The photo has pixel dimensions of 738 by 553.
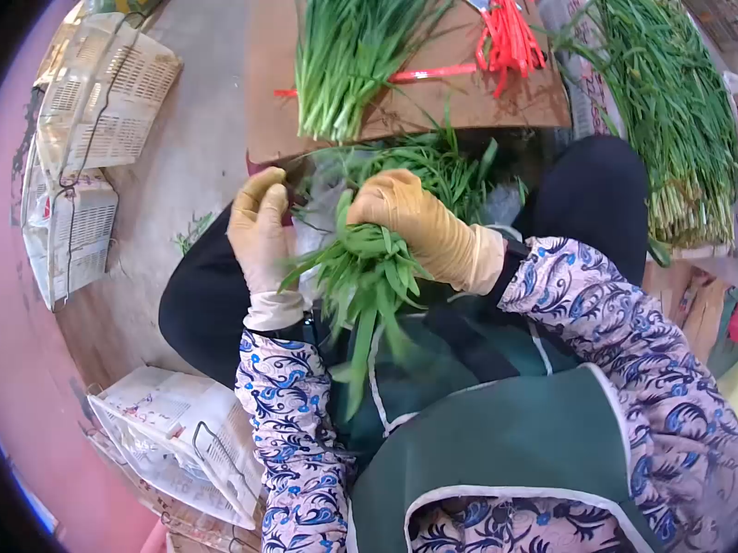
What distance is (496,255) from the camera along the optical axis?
0.774 ft

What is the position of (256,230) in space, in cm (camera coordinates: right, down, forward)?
(-10.7, -4.2, 25.1)

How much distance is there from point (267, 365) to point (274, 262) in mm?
98

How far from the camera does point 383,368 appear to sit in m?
0.306

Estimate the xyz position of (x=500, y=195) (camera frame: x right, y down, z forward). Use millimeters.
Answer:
(271, -168, 532)

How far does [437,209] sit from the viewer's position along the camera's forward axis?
0.231 metres

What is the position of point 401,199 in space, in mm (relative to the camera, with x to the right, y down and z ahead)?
(26, -63, 225)

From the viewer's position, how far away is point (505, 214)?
505 mm

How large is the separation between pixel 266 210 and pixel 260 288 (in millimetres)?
74

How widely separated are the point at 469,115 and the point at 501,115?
57 mm

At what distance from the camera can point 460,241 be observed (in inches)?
9.26

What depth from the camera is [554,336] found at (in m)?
0.263

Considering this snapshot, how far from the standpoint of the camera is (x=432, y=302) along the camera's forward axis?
15.64 inches

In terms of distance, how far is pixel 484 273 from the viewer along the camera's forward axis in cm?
23.6

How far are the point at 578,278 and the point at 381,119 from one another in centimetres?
36.6

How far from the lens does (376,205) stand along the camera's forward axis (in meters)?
0.223

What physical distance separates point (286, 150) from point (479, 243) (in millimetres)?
362
